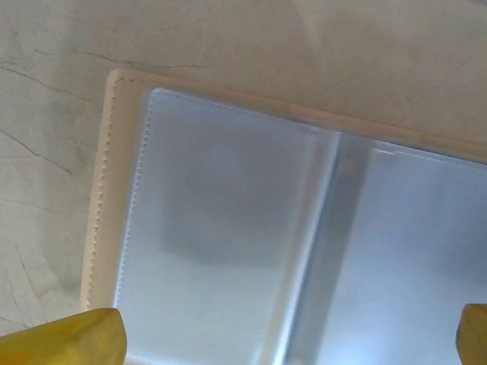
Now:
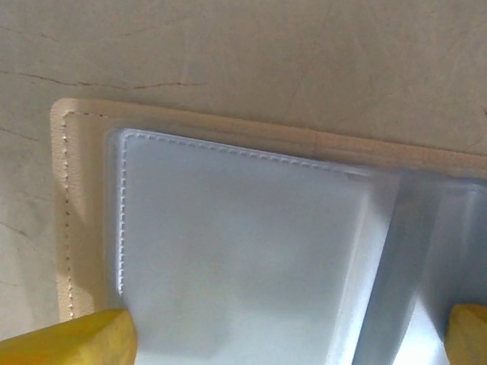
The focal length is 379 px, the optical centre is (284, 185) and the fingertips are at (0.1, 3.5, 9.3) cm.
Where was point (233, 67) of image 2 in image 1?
[234, 57]
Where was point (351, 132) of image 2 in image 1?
[312, 105]
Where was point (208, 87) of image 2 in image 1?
[215, 70]
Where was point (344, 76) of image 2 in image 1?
[310, 67]
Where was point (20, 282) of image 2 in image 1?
[60, 211]
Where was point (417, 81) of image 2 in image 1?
[361, 74]
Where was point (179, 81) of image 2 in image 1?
[195, 64]
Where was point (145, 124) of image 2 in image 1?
[170, 87]
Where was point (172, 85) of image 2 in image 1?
[190, 66]
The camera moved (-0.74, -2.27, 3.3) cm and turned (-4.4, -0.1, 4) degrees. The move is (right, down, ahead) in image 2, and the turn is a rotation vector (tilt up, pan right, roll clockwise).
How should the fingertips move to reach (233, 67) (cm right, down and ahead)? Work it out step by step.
In image 1: (234, 57)
Lens distortion: small
Without the rotation = (234, 57) rotated by (4.4, 0.1, -4) degrees = (223, 28)
Parallax in y = 28 − 67 = -39 px
Pixels from centre = 28 − 185 = -157 px
Depth = (focal length × move down − pixels from centre × move ahead) ÷ parallax = (379 × (-2.27) − (-157) × 3.3) ÷ (-39) = (-860.33 − (-518.1)) ÷ (-39) = -342.23 ÷ (-39) = 8.8 cm
Right of the camera = (x − centre x) × depth ÷ focal length = (233 − 284) × 8.8 ÷ 379 = -1.2 cm
Down from the camera = (y − centre y) × depth ÷ focal length = (67 − 185) × 8.8 ÷ 379 = -2.7 cm
Offset = (right, down, depth) − fingertips = (-1.2, -2.7, 8.8) − (0.1, 3.5, 9.3) = (-1.3, -6.2, -0.5) cm
Would closing now pinch that exact spot? no
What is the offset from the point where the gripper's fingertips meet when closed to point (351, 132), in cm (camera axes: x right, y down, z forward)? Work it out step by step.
In image 1: (312, 105)
Lens distortion: small
Without the rotation = (312, 105) rotated by (4.4, 0.1, -4) degrees = (306, 72)
Parallax in y = 72 − 132 = -60 px
Pixels from centre = 72 − 185 = -113 px
Depth = (focal length × move down − pixels from centre × move ahead) ÷ parallax = (379 × (-2.27) − (-113) × 3.3) ÷ (-60) = (-860.33 − (-372.9)) ÷ (-60) = -487.43 ÷ (-60) = 8.1 cm
Right of the camera = (x − centre x) × depth ÷ focal length = (351 − 284) × 8.1 ÷ 379 = 1.4 cm
Down from the camera = (y − centre y) × depth ÷ focal length = (132 − 185) × 8.1 ÷ 379 = -1.1 cm
Offset = (right, down, depth) − fingertips = (1.4, -1.1, 8.1) − (0.1, 3.5, 9.3) = (1.3, -4.6, -1.2) cm
Would closing now pinch that exact spot? no
